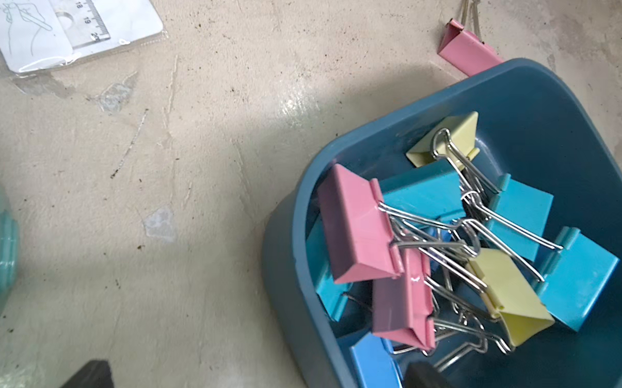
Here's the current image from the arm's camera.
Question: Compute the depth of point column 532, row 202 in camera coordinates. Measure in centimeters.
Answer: 25.4 cm

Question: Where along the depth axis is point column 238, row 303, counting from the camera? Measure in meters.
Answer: 0.170 m

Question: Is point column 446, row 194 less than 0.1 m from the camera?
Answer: No

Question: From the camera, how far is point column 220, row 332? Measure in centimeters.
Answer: 16.2 cm

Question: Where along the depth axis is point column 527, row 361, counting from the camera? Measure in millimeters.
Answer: 231 mm

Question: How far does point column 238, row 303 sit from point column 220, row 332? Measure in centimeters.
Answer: 1.5 cm

